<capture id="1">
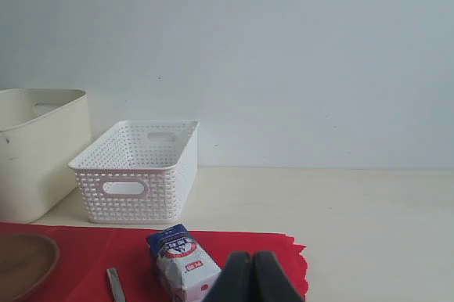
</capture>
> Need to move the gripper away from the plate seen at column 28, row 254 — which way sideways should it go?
right
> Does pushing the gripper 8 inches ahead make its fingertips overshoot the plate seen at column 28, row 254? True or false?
false
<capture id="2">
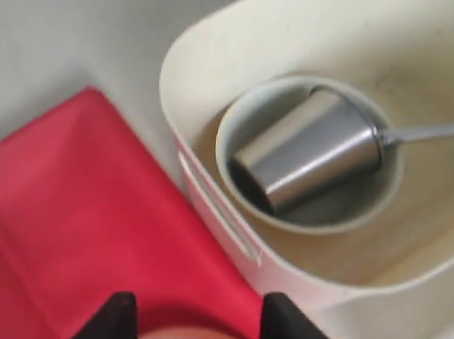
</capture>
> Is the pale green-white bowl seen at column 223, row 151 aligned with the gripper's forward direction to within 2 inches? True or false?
true
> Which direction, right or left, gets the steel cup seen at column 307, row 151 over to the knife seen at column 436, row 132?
right
